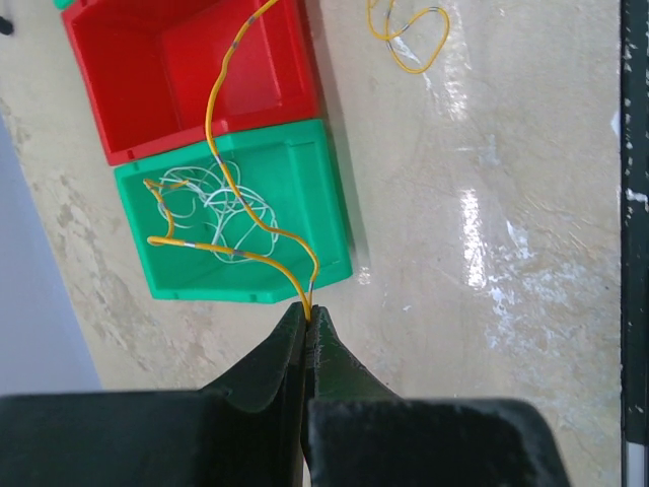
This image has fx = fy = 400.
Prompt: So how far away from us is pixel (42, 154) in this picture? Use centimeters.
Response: The camera is 52.3 centimeters from pixel (42, 154).

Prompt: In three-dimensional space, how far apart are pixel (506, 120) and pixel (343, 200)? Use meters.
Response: Around 0.131 meters, point to point.

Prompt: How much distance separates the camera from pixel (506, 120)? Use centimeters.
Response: Looks like 24.5 centimeters.

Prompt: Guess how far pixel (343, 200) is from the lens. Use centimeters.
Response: 31.9 centimeters or so.

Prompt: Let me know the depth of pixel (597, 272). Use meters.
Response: Pixel (597, 272) sits about 0.246 meters away.

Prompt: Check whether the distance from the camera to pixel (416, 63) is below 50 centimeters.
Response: Yes.

